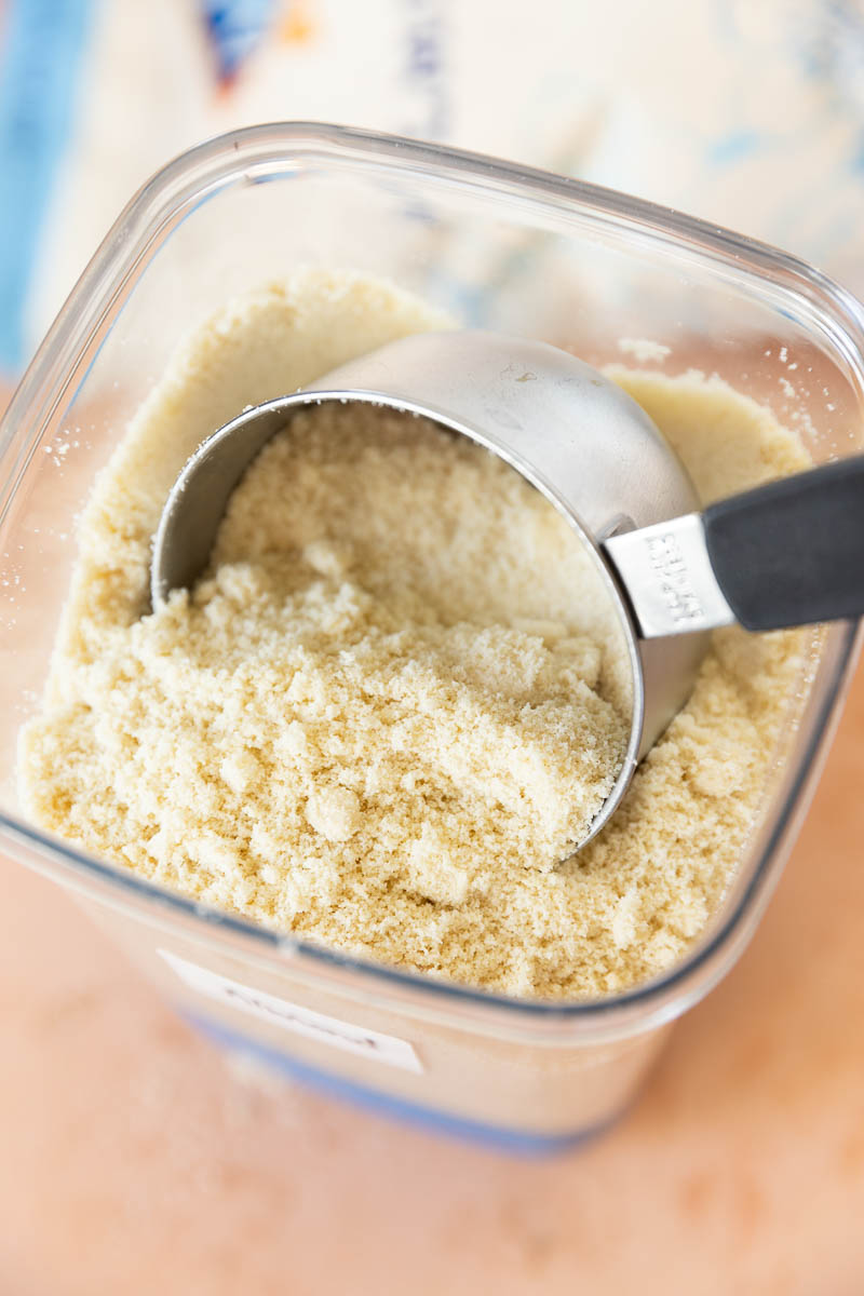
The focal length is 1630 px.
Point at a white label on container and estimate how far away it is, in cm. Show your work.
Position in the image: (294, 1015)
Edge pixels: (157, 953), (421, 1067)
Size in pixels = √((421 − 157)² + (1067 − 953)²) = 288 px
Physical size ≈ 5.3 cm
Distance = focal length × physical size ÷ size in pixels = 1630 × 5.3 ÷ 288 = 30.0 cm
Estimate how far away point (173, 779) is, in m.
0.29
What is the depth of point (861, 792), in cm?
39.5
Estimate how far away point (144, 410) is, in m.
0.33
